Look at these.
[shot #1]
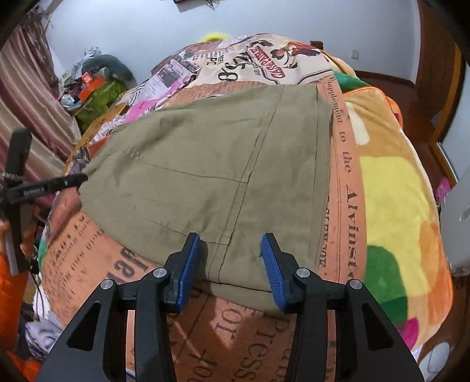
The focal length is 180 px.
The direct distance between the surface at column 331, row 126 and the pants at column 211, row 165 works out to one hundred eighty-one millimetres.
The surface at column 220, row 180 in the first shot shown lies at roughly one hundred sixty-two millimetres from the camera.
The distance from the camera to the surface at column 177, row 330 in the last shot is eighty-two millimetres.
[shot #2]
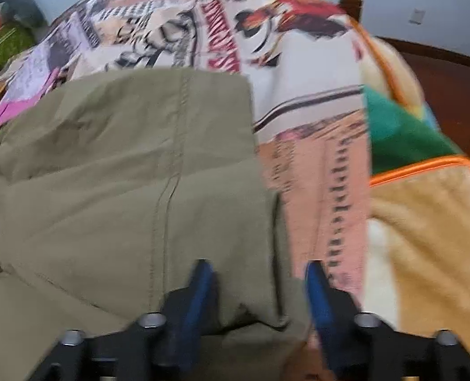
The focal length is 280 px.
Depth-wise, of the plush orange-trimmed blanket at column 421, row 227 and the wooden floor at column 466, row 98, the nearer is the plush orange-trimmed blanket.
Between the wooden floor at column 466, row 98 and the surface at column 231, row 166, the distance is one thousand five hundred seventy-five millimetres.
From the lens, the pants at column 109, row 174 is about one hundred seventy-eight millimetres away.
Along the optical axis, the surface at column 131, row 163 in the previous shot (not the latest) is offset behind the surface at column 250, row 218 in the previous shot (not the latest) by fifty-five millimetres.
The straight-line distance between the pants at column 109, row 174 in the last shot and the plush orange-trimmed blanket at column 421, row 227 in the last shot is two hundred eighteen millimetres.
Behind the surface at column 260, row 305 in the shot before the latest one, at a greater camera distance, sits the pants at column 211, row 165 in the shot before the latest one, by eighty-three millimetres.
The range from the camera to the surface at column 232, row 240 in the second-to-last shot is one hundred twenty-five millimetres.
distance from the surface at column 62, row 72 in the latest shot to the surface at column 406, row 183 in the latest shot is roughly four hundred fourteen millimetres
